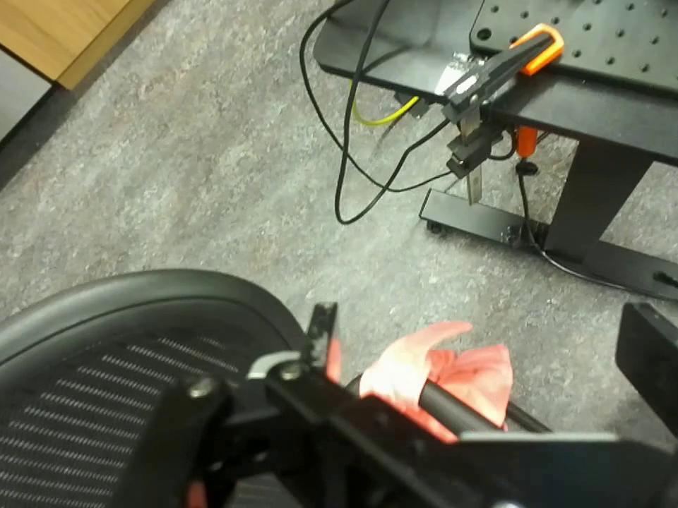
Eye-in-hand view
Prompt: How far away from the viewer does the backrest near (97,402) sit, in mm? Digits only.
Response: 288

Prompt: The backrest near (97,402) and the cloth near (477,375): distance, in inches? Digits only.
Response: 17.2

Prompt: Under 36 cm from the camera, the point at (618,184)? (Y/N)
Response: N.

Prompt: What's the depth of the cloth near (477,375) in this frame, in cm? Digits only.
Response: 60.5

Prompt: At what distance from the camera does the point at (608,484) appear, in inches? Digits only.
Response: 3.2

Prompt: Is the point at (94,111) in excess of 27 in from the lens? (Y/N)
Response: Y.

